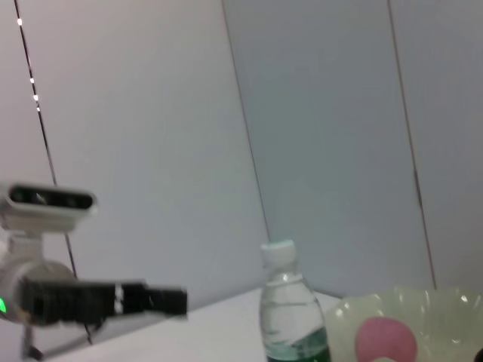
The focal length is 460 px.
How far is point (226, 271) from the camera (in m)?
0.915
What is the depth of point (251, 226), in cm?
94.4
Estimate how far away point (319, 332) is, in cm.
40.4
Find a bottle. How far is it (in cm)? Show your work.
Location: (291, 317)
Edge pixels: (259, 309), (317, 299)
Span in the image = √((317 - 259)² + (309 - 299)²) = 59 px
Physical span ≈ 5.2 cm
Distance from the camera = focal length × physical span / span in the image = 460 × 5.2 / 59 = 40.5 cm
